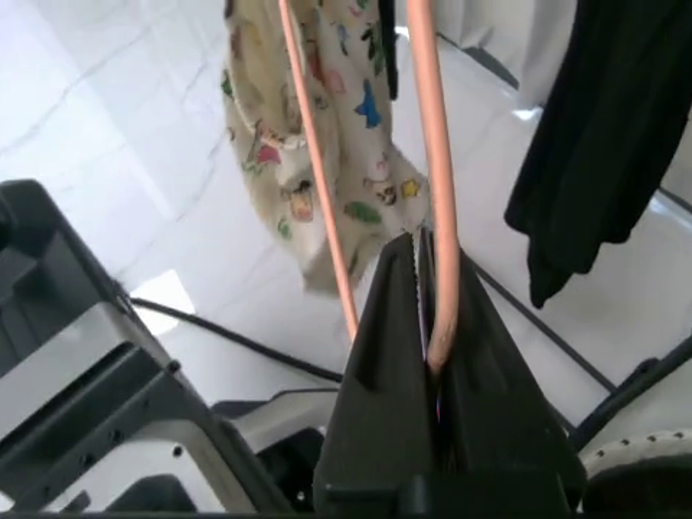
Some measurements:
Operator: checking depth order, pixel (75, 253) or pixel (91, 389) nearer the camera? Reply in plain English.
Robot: Checking pixel (75, 253) against pixel (91, 389), the one with less depth is pixel (91, 389).
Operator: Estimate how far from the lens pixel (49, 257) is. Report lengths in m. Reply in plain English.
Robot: From the viewpoint of this photo, pixel (49, 257) is 0.451 m away.
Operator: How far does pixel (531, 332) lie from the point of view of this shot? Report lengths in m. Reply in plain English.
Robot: The distance between the camera and pixel (531, 332) comes out to 1.145 m.
